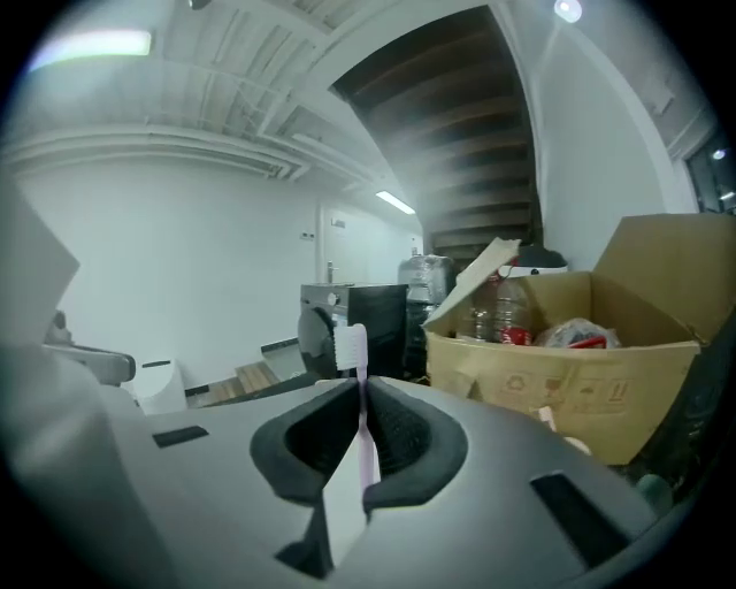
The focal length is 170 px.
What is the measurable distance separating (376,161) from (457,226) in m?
1.360

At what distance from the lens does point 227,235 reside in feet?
5.136

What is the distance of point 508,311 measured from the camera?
432 mm

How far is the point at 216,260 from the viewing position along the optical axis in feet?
4.938

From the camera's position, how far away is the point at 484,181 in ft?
4.005

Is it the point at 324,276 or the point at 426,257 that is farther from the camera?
the point at 324,276

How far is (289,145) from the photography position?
1.365 metres

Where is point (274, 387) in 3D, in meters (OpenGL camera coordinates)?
(-0.290, -0.311, -0.483)

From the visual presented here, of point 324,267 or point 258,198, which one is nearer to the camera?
point 258,198

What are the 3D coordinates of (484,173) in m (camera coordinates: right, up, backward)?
(1.071, 1.047, -1.186)

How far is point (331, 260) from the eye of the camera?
2.641 meters

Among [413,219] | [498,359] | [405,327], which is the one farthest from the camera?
[413,219]

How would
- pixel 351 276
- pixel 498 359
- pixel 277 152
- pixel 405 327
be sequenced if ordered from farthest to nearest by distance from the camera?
pixel 351 276
pixel 277 152
pixel 405 327
pixel 498 359

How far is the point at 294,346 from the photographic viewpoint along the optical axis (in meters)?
2.139

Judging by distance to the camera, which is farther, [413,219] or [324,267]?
[413,219]

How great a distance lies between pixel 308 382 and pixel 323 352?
40.2 centimetres

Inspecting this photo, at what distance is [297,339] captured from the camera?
2234 mm

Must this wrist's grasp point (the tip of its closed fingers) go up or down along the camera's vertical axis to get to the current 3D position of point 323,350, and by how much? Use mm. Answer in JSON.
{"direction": "down", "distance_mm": 278}

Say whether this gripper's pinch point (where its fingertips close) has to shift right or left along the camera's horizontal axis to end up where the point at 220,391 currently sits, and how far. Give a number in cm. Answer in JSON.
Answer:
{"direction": "left", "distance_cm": 143.1}

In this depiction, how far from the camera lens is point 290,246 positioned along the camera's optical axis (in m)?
2.145

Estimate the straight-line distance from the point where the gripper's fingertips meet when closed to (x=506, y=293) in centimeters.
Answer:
56.6

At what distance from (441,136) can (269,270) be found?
224.0 cm

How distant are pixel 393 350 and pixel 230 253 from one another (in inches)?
75.10

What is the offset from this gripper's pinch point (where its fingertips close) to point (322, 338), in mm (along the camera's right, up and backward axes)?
(-221, -210, -813)

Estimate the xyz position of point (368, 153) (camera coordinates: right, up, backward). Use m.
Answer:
(0.057, 1.753, -1.882)

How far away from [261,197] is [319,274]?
1282 mm

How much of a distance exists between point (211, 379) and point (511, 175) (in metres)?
3.539
